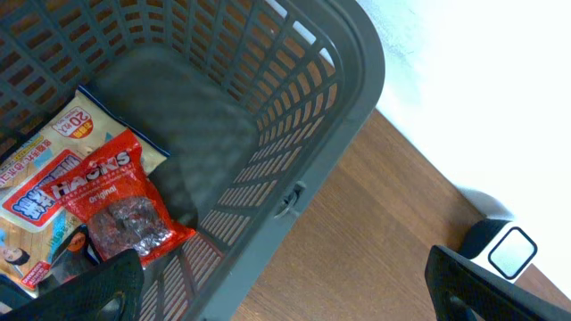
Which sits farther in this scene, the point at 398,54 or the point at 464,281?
the point at 398,54

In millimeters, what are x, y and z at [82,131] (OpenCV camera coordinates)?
(-244, -35, 343)

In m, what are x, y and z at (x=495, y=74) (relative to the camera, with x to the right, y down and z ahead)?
(0.289, -0.120, 0.397)

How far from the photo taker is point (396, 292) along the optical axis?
0.519m

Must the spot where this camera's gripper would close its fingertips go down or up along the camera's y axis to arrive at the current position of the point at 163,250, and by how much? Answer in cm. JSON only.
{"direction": "down", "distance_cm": 7.8}

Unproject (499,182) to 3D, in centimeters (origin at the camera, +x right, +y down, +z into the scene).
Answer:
(39.5, 3.9, 53.4)

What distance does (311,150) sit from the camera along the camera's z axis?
0.211 m

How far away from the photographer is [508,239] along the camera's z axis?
0.520 meters

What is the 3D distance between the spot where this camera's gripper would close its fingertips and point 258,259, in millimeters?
95

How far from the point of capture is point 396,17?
0.424 meters

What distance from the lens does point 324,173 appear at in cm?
20.1

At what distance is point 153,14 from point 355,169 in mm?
402

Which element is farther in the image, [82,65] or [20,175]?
[82,65]

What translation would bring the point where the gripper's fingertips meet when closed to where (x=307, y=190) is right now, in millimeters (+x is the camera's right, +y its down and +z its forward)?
(15, -14, 99)

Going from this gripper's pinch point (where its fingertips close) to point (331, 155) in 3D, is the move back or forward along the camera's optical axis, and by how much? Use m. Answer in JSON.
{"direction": "forward", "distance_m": 0.110}

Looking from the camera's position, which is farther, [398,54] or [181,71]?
[398,54]

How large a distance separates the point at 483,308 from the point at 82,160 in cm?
39.9

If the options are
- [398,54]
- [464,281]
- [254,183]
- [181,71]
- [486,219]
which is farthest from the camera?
[486,219]

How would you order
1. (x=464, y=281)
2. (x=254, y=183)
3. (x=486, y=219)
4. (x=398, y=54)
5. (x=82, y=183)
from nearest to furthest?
1. (x=464, y=281)
2. (x=254, y=183)
3. (x=82, y=183)
4. (x=398, y=54)
5. (x=486, y=219)

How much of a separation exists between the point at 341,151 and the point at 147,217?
263 mm

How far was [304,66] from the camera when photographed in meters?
0.295

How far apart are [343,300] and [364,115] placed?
0.379m

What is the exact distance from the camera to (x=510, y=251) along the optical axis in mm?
521

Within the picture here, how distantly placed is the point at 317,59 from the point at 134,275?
245 millimetres

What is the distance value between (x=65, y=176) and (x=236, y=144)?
0.703 feet

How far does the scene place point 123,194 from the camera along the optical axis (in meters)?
0.339

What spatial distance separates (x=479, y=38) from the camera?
376 mm
